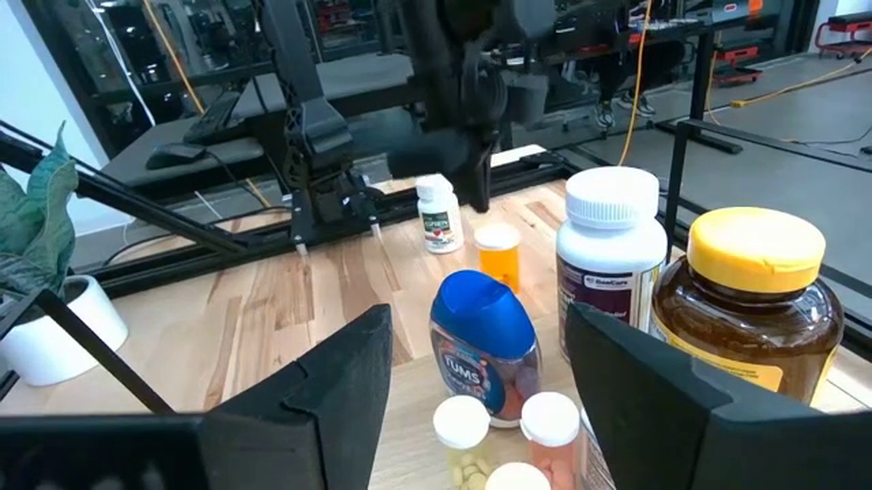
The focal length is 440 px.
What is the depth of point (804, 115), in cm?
299.4
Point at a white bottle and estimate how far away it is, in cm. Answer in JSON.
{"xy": [438, 199], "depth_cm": 51.0}
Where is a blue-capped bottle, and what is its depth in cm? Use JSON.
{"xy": [483, 335], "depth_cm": 23.1}
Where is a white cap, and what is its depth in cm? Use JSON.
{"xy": [613, 192], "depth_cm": 24.0}
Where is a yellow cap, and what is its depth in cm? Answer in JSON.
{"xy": [755, 247], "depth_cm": 16.7}
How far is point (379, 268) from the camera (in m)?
0.54
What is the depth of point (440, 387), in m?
0.31
